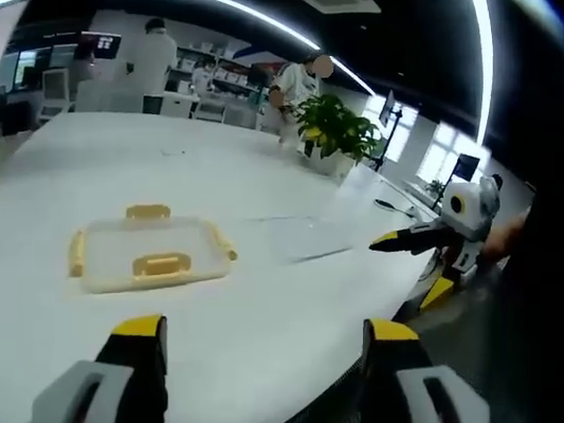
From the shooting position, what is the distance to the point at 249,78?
3861 mm

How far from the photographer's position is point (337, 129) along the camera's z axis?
806mm

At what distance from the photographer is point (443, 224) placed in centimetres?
27.2

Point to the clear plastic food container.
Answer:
(150, 251)

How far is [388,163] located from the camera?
17.638ft

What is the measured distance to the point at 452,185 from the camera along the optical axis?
0.241 meters

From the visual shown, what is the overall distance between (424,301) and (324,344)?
12.4 centimetres

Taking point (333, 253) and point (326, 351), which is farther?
point (333, 253)

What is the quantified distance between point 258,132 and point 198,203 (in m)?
1.049

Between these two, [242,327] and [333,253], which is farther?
[333,253]

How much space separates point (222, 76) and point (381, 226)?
18.756 feet

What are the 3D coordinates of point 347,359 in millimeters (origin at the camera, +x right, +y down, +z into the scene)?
(74, 159, 198)

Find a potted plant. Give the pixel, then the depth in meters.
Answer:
[337, 129], 0.806 meters

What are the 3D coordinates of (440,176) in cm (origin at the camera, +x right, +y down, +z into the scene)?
(398.2, -89.9, 450.7)

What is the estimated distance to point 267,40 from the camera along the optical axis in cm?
447.5

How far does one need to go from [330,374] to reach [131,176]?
0.442m

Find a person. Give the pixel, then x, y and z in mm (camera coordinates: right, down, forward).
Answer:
[149,60], at (-1352, -1612, 1644)

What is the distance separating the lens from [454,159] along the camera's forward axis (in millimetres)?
4226

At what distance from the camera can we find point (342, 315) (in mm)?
256

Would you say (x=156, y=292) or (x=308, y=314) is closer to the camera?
(x=156, y=292)
